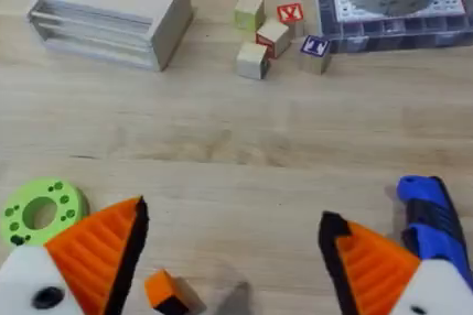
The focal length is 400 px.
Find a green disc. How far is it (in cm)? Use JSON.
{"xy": [43, 193], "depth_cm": 43.6}
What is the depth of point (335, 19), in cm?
48.3
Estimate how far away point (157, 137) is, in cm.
47.6
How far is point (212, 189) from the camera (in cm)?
44.0
